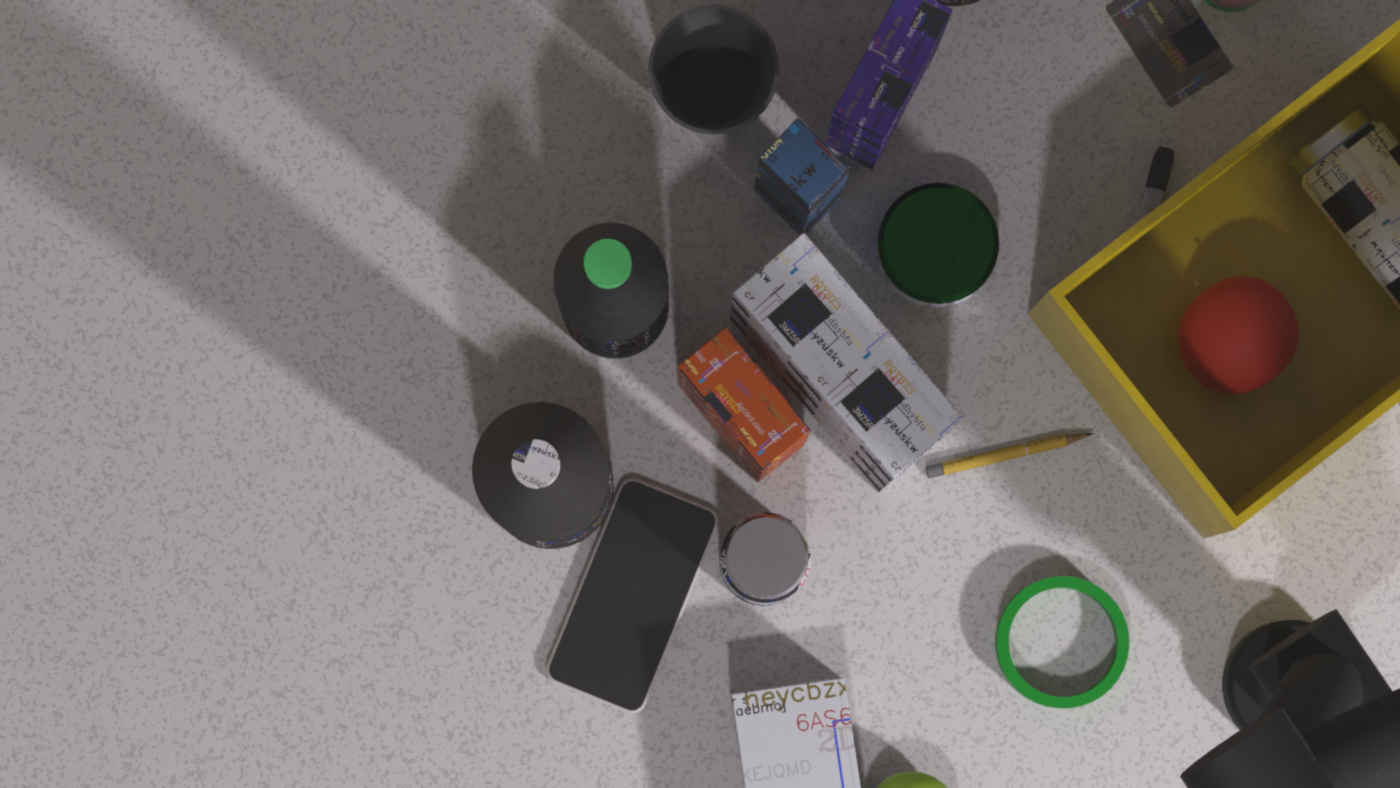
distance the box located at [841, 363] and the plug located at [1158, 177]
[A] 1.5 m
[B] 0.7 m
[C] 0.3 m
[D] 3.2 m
[C]
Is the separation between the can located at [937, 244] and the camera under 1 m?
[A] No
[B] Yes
[A]
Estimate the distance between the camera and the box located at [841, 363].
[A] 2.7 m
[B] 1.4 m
[A]
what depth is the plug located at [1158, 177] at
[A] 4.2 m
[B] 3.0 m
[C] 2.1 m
[B]
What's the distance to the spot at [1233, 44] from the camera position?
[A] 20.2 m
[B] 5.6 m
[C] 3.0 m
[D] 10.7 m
[C]
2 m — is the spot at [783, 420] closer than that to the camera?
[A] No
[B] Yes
[A]
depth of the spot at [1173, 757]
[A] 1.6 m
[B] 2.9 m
[B]
